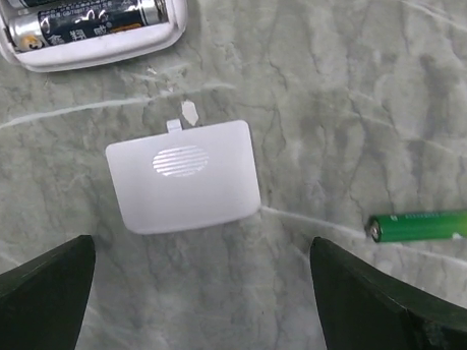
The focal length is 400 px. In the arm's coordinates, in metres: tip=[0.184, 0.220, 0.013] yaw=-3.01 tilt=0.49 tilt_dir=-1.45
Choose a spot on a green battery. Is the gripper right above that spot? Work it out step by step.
Green battery: pixel (463, 224)
Spot straight below the gripper: (200, 243)
Gap right in the picture ≈ 0.094 m
Gap up in the picture ≈ 0.011 m
Picture right, in the arm's axes = (cos(yaw), sin(yaw)) = (cos(-3.01), sin(-3.01)) = (-0.991, -0.131)
Picture up, in the arm's axes = (-sin(yaw), cos(yaw)) = (0.131, -0.991)
Move = gap right × picture right + gap up × picture up = 0.094 × (-0.991, -0.131) + 0.011 × (0.131, -0.991) = (-0.092, -0.023) m
Target = tip + move = (0.184, 0.220) + (-0.092, -0.023) = (0.092, 0.197) m
Distance to move = √((-0.092)² + (-0.023)²) = 0.095 m
Lined up (within 0.02 m)? 0.095 ≥ 0.02, so no
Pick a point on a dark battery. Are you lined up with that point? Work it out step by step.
Dark battery: pixel (85, 18)
Spot straight below the gripper: (200, 243)
Gap right in the picture ≈ -0.030 m
Gap up in the picture ≈ 0.079 m
Picture right, in the arm's axes = (cos(yaw), sin(yaw)) = (cos(-3.01), sin(-3.01)) = (-0.991, -0.131)
Picture up, in the arm's axes = (-sin(yaw), cos(yaw)) = (0.131, -0.991)
Move = gap right × picture right + gap up × picture up = -0.030 × (-0.991, -0.131) + 0.079 × (0.131, -0.991) = (0.040, -0.074) m
Target = tip + move = (0.184, 0.220) + (0.040, -0.074) = (0.224, 0.146) m
Distance to move = √(0.040² + (-0.074)²) = 0.084 m
Lined up (within 0.02 m)? 0.084 ≥ 0.02, so no
